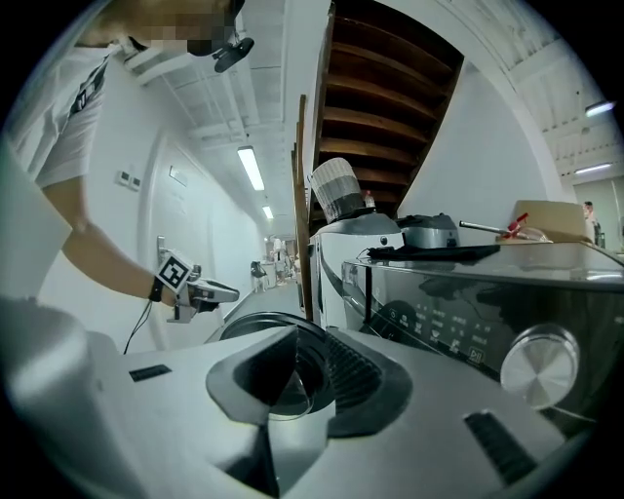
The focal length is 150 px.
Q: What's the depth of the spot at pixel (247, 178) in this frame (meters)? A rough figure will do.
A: 2.6
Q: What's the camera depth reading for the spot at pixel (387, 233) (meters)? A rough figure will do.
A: 0.8
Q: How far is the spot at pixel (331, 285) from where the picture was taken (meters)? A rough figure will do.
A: 0.9
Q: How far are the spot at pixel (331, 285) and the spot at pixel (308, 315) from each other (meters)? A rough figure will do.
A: 1.2
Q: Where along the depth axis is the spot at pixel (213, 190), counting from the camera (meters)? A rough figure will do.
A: 1.8
